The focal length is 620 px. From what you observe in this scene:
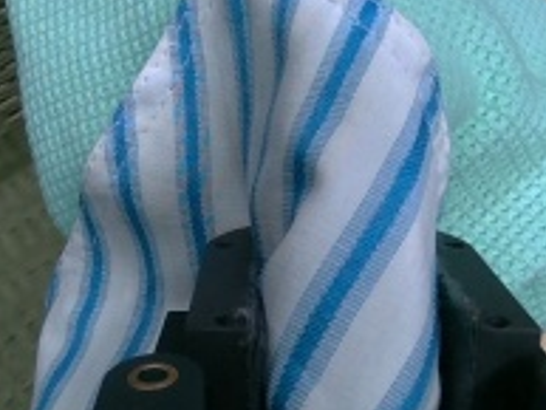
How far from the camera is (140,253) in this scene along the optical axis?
0.112 m

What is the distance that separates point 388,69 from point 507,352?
3.9cm

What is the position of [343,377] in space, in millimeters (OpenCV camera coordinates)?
(9, 22, 77)

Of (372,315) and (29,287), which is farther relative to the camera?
(29,287)

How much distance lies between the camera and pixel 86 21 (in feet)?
0.402

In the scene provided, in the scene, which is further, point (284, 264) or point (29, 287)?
point (29, 287)

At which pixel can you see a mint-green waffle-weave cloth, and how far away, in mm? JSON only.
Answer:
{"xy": [530, 142], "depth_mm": 108}

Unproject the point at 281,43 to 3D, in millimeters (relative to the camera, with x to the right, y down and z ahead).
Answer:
(1, -23, 89)

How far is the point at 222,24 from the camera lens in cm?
9.6

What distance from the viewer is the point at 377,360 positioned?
7.7 cm

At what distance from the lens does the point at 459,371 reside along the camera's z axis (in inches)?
3.08

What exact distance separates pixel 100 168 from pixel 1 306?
0.235m

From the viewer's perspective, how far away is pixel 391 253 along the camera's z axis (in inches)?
3.14

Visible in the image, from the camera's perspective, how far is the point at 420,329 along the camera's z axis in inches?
3.10

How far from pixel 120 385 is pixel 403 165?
45mm

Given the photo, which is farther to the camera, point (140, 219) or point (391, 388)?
point (140, 219)

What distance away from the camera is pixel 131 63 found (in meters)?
0.121

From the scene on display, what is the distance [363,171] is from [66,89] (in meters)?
0.069
